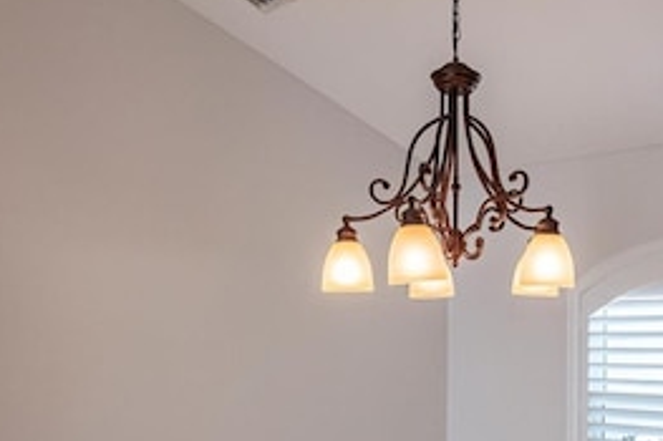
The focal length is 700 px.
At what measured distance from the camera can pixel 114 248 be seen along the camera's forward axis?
315cm

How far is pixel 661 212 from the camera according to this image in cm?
330

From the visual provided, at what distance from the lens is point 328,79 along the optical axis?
12.3ft

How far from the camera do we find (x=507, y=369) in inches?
153

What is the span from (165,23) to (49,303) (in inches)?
50.9

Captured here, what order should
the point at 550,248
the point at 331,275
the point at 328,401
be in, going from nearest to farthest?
1. the point at 550,248
2. the point at 331,275
3. the point at 328,401

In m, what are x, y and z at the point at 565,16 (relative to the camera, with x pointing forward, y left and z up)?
(2.73, -0.92, 0.79)

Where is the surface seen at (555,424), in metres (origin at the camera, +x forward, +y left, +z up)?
(3.58, -1.22, -1.11)

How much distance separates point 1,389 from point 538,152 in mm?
2687

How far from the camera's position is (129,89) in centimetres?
329

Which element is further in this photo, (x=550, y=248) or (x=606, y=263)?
(x=606, y=263)

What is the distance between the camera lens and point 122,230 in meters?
3.18

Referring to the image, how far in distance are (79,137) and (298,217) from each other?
1.03 metres

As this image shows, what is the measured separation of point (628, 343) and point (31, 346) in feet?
8.58

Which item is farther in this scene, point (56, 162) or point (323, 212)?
point (323, 212)

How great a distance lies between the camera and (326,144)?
3888 mm

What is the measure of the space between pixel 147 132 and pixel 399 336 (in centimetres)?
167

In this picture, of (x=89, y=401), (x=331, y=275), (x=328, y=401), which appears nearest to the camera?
(x=331, y=275)

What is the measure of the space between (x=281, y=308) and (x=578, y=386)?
63.1 inches

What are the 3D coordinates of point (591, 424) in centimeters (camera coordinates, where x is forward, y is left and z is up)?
(342, -137, -107)

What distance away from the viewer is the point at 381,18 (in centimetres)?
311

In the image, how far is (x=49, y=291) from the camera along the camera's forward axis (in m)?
2.96

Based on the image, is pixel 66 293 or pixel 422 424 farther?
pixel 422 424
